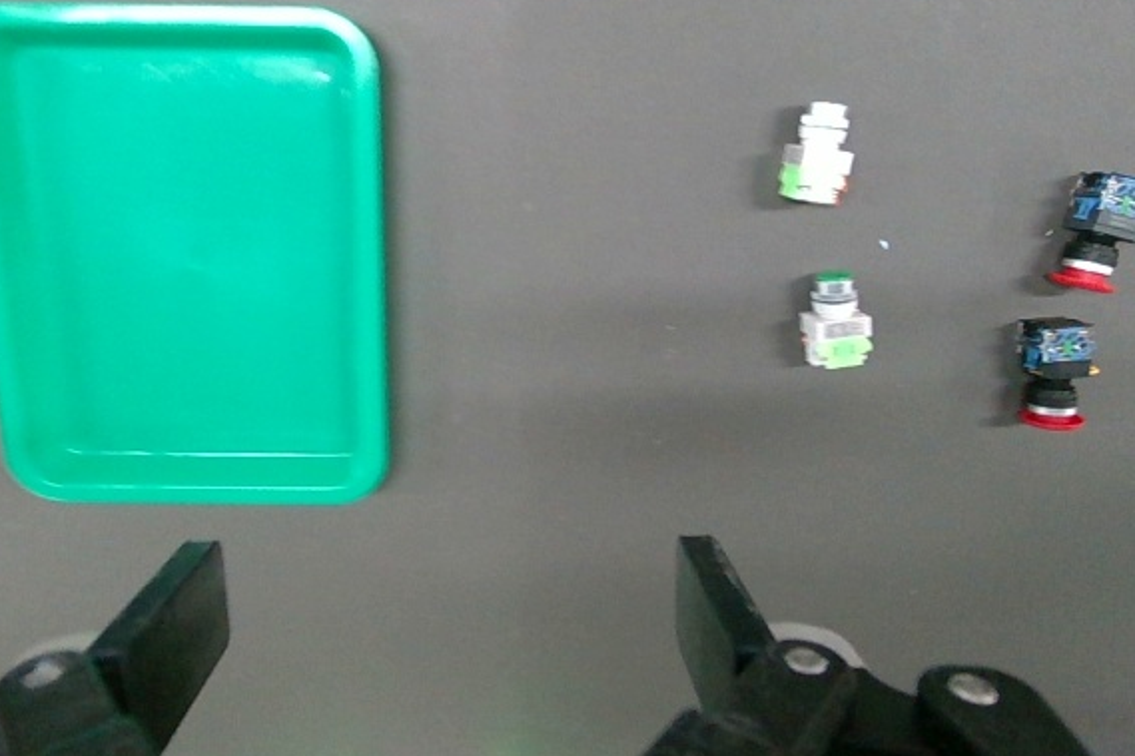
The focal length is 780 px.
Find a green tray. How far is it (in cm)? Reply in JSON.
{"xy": [170, 164], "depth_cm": 51.6}
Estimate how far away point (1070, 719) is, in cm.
63.1
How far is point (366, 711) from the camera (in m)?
0.621
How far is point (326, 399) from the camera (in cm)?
55.6
